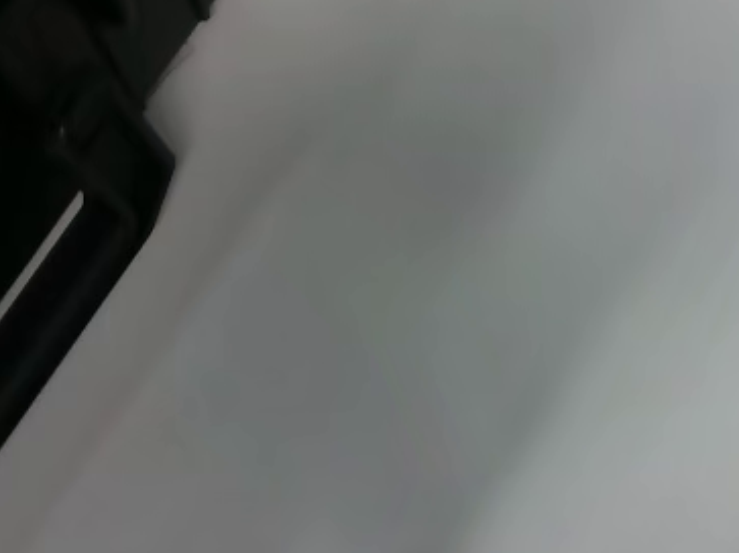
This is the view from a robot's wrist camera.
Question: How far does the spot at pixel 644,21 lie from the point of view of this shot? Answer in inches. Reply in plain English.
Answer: That's 12.1 in.

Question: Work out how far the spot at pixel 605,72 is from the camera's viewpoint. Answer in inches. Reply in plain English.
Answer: Looks like 12.0 in.

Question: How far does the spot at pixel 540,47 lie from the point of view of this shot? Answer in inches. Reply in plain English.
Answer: The depth is 12.1 in.

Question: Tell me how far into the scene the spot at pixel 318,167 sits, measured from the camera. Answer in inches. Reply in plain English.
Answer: About 11.9 in from the camera.

